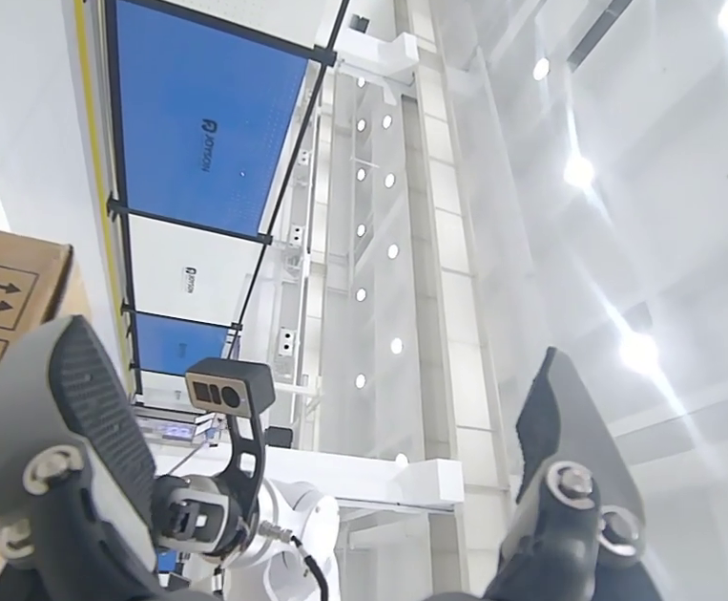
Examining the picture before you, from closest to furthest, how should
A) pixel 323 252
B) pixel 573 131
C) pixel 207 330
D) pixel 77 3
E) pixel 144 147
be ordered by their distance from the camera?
pixel 77 3 < pixel 144 147 < pixel 207 330 < pixel 573 131 < pixel 323 252

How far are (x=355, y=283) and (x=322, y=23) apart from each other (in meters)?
5.28

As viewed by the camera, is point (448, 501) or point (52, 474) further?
point (448, 501)

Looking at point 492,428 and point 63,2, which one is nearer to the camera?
point 63,2

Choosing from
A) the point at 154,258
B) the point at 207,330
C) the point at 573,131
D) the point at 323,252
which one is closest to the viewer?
the point at 154,258

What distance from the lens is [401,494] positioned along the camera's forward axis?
15.972 feet

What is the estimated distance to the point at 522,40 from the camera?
5.54 meters

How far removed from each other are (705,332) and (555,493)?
14.227 ft

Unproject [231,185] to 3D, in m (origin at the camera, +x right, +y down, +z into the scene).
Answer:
(-0.852, -0.743, 2.926)

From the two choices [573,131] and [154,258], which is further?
[573,131]

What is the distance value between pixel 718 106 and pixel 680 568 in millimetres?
3542

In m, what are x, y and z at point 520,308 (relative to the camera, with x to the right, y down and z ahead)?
(1.664, 0.087, 5.053)

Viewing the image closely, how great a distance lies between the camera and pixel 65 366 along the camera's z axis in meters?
0.08

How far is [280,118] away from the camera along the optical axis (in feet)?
8.40

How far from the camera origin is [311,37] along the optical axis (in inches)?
88.48

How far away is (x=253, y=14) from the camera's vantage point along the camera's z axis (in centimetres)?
213.8

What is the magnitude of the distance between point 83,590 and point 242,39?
2.57 meters

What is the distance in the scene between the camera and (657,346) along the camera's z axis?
386.9 cm

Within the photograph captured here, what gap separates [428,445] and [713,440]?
2.71 metres

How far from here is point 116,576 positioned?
0.06 meters

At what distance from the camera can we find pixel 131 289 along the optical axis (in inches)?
143.53

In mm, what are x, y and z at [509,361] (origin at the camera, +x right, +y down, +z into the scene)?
(1565, 665, 5070)

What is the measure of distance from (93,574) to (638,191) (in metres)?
4.92
